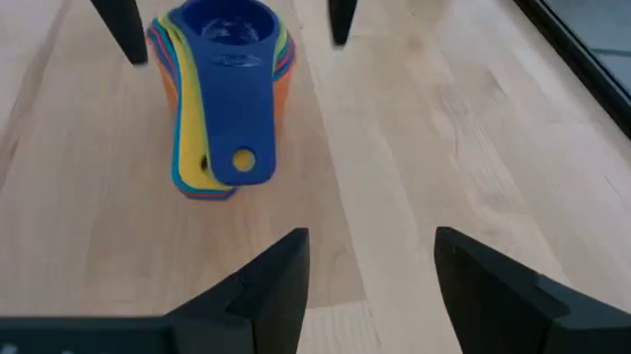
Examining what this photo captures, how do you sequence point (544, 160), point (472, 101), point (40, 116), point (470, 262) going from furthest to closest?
point (472, 101) > point (544, 160) > point (40, 116) > point (470, 262)

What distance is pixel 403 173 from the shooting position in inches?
10.15

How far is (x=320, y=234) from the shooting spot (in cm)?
21.8

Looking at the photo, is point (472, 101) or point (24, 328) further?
point (472, 101)

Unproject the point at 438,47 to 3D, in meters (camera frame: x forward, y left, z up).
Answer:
(0.364, -0.124, 0.131)

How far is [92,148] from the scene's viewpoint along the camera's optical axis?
225mm

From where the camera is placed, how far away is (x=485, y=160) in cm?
28.0

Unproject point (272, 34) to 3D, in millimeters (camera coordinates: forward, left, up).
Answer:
(209, 24, 81)

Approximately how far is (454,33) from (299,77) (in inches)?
7.82

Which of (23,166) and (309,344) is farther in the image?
(23,166)

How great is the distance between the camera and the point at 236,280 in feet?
0.237

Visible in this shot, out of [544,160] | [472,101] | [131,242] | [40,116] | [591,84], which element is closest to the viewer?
[131,242]

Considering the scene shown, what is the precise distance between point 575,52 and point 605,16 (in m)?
2.964

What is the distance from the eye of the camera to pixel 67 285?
17.9 cm

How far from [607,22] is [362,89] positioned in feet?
10.285

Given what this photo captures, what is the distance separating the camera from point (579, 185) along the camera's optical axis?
283 mm

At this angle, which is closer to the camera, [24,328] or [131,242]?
[24,328]

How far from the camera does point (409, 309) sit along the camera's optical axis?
0.657 feet

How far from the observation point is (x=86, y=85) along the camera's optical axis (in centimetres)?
25.2

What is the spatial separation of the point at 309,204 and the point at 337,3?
121 mm

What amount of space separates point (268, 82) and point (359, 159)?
0.094m

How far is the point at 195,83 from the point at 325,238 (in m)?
0.110

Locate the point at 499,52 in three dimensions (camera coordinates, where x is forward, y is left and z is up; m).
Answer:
(0.379, -0.197, 0.133)
